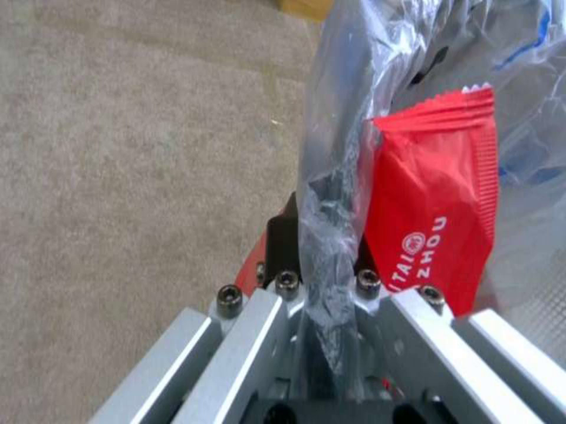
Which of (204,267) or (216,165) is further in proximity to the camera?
(216,165)

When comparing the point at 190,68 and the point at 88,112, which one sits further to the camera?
the point at 190,68

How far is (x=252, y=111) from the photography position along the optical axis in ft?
2.363

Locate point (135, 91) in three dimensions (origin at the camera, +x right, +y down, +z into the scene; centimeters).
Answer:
(-32.2, -19.6, 62.3)

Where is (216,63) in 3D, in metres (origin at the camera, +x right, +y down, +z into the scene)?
(-0.177, -0.292, 0.753)

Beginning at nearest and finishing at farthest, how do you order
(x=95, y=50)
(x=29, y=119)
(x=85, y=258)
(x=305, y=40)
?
(x=85, y=258)
(x=29, y=119)
(x=95, y=50)
(x=305, y=40)

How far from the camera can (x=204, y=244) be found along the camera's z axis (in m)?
0.527

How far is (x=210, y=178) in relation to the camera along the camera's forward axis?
0.593 metres

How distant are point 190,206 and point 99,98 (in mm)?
261

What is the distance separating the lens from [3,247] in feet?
1.364

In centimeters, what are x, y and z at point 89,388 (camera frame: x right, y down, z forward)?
(-26.1, 17.9, 38.2)

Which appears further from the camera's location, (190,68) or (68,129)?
(190,68)

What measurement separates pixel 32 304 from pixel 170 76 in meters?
0.445

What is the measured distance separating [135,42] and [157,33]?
6.0 cm

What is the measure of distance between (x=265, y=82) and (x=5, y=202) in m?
0.573

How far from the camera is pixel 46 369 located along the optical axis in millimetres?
375

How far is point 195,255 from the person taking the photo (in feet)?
1.678

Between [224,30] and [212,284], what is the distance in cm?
58.7

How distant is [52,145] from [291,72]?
596 millimetres

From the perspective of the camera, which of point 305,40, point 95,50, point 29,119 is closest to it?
point 29,119

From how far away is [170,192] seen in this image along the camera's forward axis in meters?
0.549

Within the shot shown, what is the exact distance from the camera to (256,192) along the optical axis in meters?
0.618

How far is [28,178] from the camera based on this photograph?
0.469m
